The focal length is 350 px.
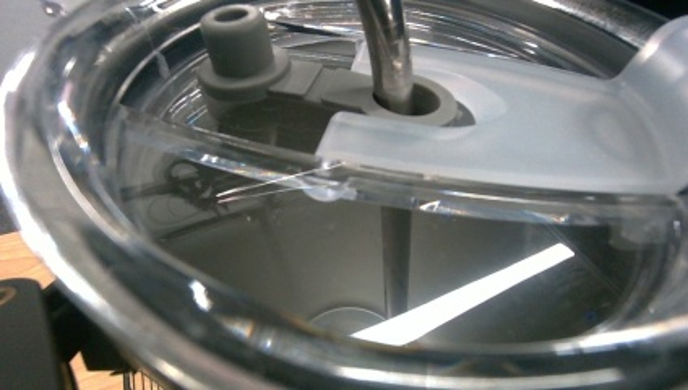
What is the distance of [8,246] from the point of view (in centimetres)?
30.1
